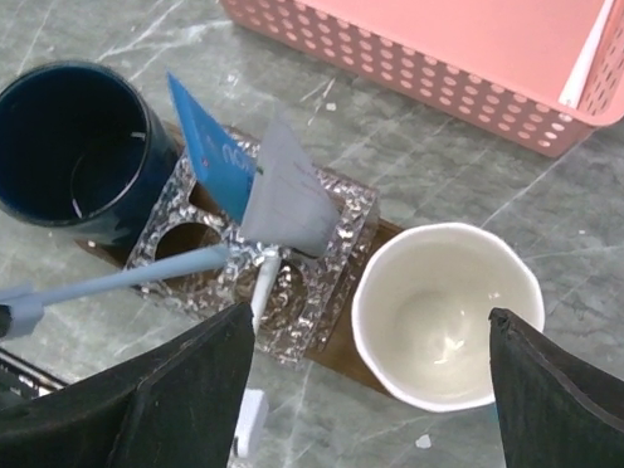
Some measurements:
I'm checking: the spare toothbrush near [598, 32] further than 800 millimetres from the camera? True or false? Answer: False.
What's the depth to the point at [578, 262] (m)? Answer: 0.360
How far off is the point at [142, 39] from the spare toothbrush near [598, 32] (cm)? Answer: 34.4
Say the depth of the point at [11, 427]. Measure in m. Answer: 0.072
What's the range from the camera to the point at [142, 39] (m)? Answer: 0.436
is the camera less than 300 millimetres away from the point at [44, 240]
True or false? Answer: False.
